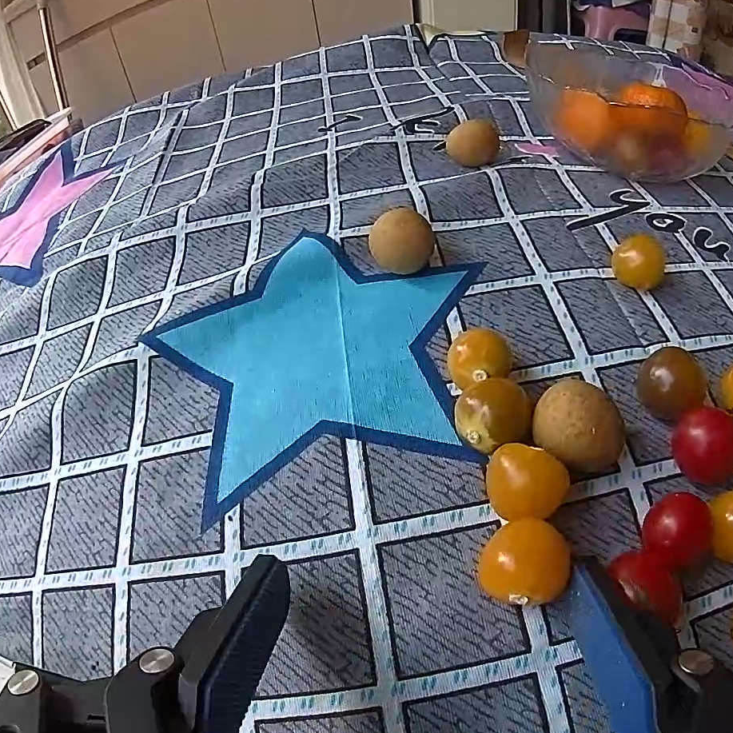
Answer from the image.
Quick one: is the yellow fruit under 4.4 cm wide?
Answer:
Yes.
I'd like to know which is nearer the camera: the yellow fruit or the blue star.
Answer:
I'd say the yellow fruit.
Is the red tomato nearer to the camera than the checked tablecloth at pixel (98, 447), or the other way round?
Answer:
The red tomato is closest.
